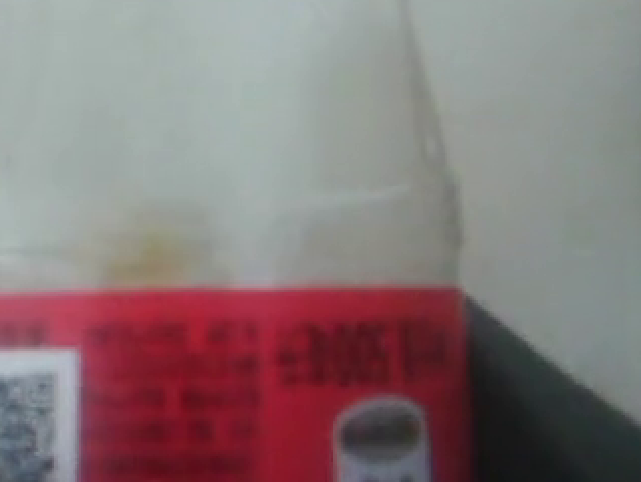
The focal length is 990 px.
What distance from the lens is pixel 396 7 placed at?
0.517ft

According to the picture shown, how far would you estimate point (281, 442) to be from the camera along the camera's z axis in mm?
87

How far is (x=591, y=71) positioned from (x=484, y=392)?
0.086m

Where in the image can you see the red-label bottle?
(176, 176)

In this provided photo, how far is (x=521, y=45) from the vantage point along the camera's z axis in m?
0.168

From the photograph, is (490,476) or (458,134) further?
(458,134)

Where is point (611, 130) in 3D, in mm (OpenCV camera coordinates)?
(48, -19, 172)

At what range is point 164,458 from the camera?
85 mm

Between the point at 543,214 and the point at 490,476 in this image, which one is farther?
the point at 543,214

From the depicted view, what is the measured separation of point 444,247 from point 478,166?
0.016 metres

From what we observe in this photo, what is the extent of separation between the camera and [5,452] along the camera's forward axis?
0.087m

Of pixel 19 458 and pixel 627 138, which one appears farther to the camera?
pixel 627 138

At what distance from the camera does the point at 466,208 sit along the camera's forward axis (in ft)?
0.526

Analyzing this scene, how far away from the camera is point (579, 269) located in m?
0.166

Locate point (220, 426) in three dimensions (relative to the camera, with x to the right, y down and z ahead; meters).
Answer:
(-0.009, 0.016, 0.086)

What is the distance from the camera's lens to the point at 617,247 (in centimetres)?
16.9

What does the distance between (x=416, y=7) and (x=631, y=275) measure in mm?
56

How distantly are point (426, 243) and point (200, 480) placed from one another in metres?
0.073
